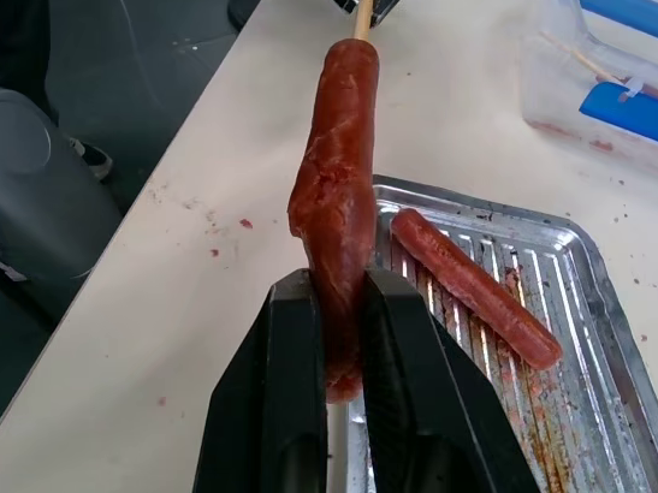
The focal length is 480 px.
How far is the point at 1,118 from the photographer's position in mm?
324

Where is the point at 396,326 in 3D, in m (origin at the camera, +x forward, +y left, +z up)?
(0.071, -0.010, -0.012)

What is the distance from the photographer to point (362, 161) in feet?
0.319

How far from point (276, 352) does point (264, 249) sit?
14.7 cm

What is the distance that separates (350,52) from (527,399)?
165mm

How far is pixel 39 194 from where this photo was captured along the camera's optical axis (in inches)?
13.56

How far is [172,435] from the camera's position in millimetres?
158

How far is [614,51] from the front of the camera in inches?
10.58

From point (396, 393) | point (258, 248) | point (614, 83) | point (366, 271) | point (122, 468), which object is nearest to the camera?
point (396, 393)

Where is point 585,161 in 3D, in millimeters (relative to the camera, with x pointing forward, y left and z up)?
(326, -175, 58)

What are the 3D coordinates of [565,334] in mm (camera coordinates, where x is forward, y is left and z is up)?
(228, -113, -42)

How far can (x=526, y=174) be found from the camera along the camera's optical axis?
298mm

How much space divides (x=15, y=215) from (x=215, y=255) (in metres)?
0.227

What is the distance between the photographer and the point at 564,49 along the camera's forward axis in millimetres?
286

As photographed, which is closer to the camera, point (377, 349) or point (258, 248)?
point (377, 349)

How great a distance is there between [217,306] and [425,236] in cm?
9.7

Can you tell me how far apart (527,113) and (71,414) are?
0.326 meters

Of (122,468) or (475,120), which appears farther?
(475,120)

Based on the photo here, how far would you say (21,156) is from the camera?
13.08 inches

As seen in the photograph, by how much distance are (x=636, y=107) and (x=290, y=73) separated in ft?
0.686

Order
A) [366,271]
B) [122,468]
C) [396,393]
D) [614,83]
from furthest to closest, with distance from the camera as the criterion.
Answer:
[614,83] → [122,468] → [366,271] → [396,393]

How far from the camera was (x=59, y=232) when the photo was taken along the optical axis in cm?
36.8
